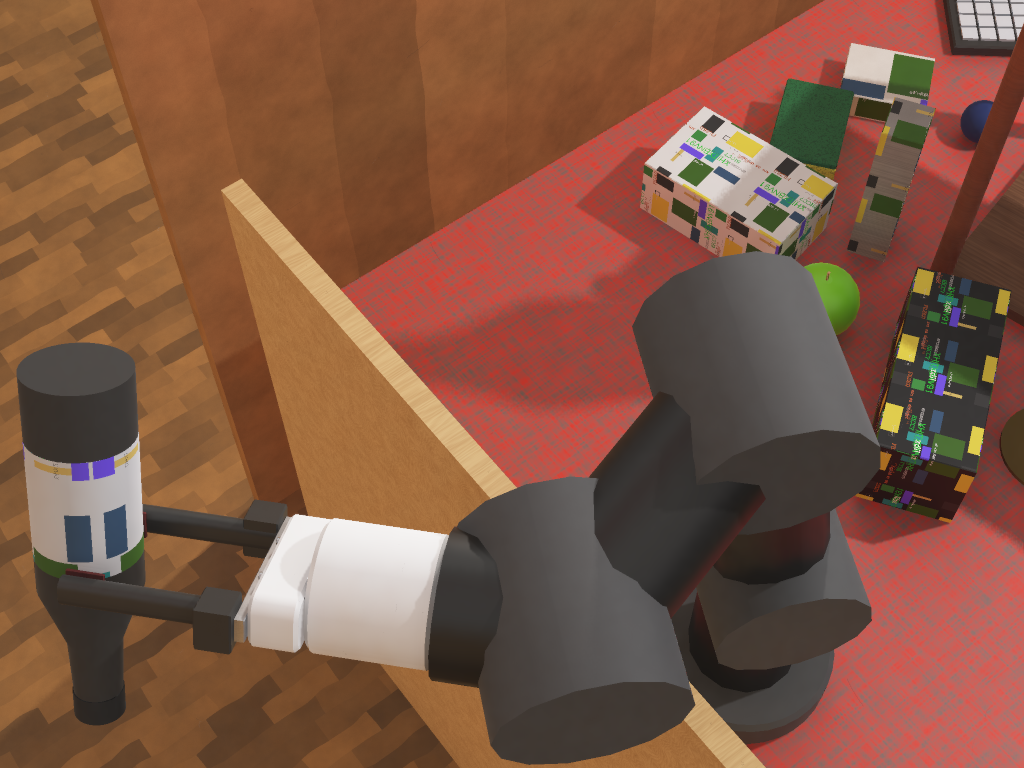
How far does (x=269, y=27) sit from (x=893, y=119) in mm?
565

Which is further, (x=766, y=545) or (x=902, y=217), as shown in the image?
(x=902, y=217)

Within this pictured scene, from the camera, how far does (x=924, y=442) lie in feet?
3.840

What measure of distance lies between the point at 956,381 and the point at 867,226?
8.25 inches

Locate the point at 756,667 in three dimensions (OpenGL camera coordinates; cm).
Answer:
(17.1, -19.9, -101.7)

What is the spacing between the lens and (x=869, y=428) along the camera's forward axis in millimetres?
775

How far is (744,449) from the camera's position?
74.7 cm

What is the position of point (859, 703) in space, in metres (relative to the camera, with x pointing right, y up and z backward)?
(0.274, -0.252, -1.142)

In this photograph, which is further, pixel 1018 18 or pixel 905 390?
pixel 1018 18

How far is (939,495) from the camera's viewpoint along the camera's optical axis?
1199 mm

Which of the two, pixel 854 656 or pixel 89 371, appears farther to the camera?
pixel 854 656

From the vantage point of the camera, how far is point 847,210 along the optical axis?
1.416 m

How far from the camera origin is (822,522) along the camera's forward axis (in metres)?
0.910

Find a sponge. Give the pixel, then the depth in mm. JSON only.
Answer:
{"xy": [812, 124], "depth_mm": 1425}

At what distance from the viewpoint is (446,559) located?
0.767 m

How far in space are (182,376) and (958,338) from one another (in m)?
1.171

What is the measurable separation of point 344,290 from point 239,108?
0.653 feet

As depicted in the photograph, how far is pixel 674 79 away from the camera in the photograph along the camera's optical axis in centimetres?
183.4
